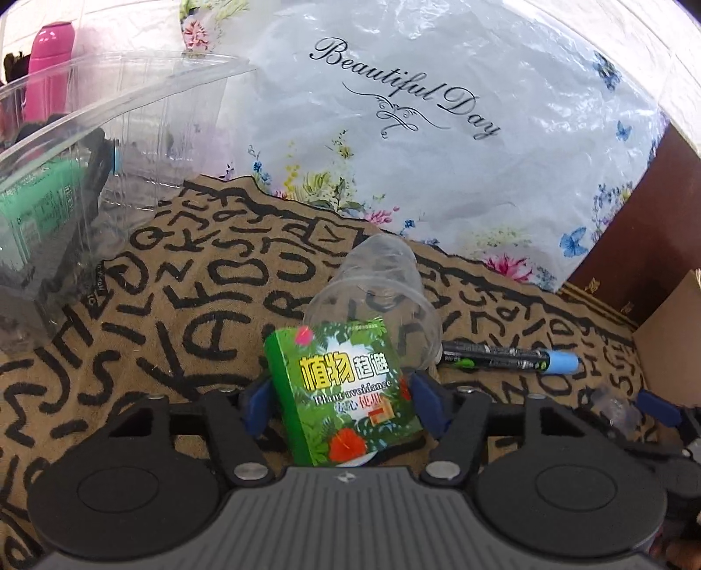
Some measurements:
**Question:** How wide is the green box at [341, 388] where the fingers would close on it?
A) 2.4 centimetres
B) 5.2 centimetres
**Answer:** B

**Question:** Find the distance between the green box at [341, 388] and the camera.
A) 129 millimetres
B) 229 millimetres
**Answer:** A

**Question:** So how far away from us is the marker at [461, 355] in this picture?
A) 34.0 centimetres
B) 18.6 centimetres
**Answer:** B

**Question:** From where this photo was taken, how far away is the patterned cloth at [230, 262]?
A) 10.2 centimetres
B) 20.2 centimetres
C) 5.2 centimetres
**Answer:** B

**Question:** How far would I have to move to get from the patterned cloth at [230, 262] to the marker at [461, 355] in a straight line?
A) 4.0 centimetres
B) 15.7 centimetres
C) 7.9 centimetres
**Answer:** B

